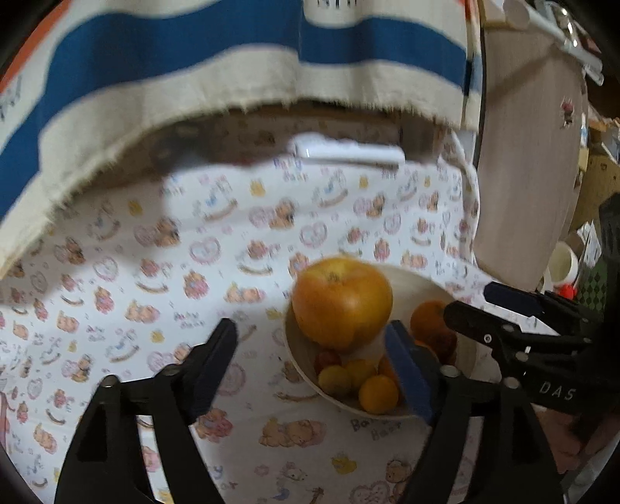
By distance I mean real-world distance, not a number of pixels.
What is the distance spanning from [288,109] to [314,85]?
111 mm

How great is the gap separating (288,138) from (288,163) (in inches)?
4.21

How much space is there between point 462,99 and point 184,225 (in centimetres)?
37.1

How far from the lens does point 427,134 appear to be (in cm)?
30.8

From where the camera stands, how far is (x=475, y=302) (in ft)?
0.925

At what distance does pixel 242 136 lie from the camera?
303 mm

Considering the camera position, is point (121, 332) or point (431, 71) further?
point (121, 332)

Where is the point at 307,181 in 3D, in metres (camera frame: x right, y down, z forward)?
(-0.002, -0.086, 0.255)

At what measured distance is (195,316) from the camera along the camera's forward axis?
0.239m

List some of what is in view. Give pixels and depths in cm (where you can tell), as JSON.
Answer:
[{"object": "big yellow-orange fruit", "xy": [341, 302], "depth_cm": 16.7}, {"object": "white remote", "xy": [348, 153], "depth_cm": 25.3}, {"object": "wooden panel", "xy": [531, 163]}, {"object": "cream bowl", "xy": [460, 360], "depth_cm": 17.8}, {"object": "white cup", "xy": [561, 264]}]

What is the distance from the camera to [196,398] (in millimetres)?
62

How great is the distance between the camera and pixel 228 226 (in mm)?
249

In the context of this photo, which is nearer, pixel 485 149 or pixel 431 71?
pixel 431 71

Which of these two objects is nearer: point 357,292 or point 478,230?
point 357,292

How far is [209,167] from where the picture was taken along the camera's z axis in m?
0.221

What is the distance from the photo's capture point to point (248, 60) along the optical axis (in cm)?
12.8

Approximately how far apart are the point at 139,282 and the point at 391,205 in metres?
0.351

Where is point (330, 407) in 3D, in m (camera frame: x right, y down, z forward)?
(0.018, 0.119, 0.163)
